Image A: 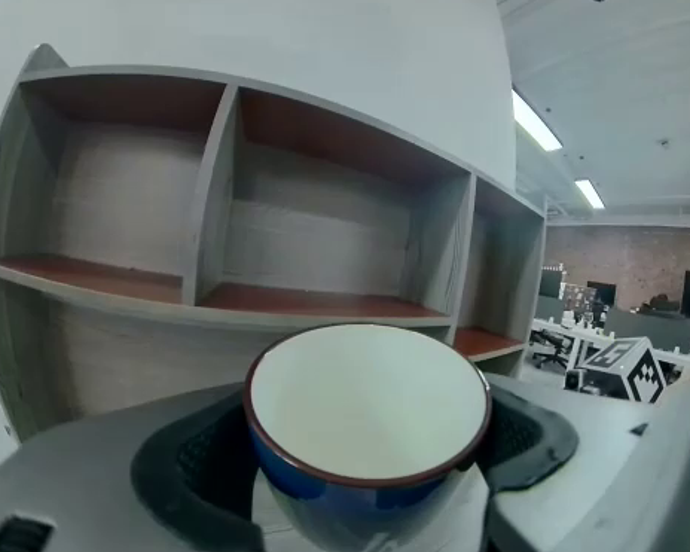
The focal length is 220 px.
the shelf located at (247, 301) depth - 23.2 cm
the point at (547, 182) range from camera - 264.7 cm
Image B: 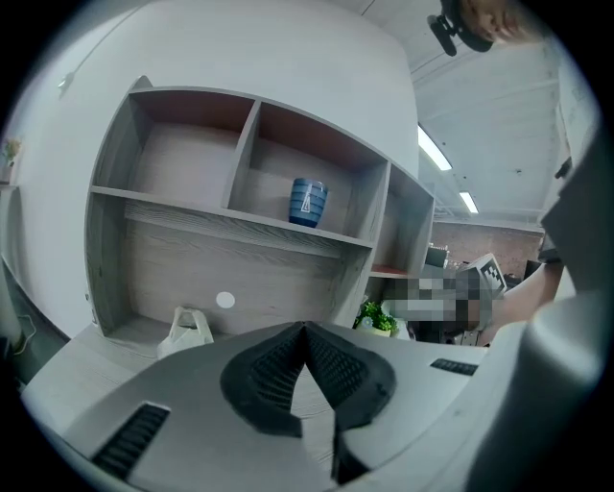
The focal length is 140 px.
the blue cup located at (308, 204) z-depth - 27.1 cm
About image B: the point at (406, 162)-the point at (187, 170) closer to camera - The point at (187, 170)
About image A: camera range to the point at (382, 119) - 35.0 cm
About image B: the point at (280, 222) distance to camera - 23.5 cm
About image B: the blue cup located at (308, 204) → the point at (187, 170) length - 30.6 cm
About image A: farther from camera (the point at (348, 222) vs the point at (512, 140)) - The point at (512, 140)
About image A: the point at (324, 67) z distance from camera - 30.3 cm
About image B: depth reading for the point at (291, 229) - 24.4 cm
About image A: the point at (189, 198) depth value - 27.3 cm
